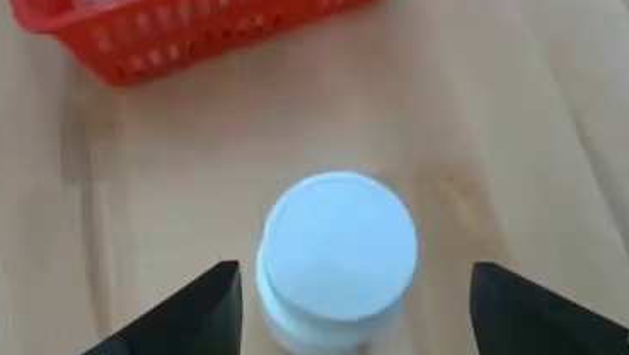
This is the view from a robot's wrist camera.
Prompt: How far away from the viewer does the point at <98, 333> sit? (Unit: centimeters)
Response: 19.6

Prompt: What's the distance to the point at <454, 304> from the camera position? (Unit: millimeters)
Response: 209

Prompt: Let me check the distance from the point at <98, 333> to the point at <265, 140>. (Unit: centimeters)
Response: 9.9

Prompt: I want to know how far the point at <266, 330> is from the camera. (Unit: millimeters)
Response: 200

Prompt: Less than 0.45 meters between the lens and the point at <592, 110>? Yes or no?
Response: Yes.

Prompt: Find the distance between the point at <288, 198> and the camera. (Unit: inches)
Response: 5.8

